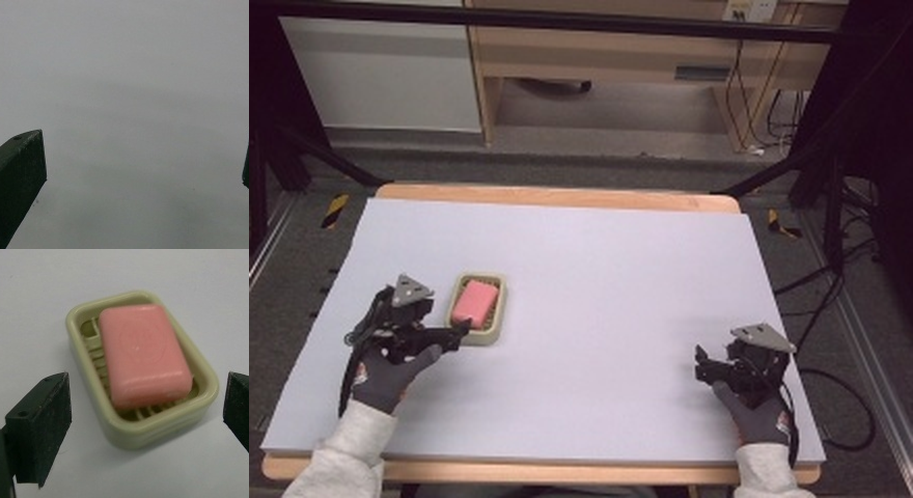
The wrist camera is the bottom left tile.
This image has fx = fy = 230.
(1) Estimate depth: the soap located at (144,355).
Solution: Approx. 15.0 centimeters
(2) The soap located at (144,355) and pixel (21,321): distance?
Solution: Approx. 14.3 centimeters
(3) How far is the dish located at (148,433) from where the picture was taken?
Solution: Approx. 14.2 centimeters
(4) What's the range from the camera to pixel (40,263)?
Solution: Approx. 27.5 centimeters
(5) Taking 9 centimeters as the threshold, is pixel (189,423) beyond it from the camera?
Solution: Yep
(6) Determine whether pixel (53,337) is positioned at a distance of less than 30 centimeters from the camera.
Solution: Yep
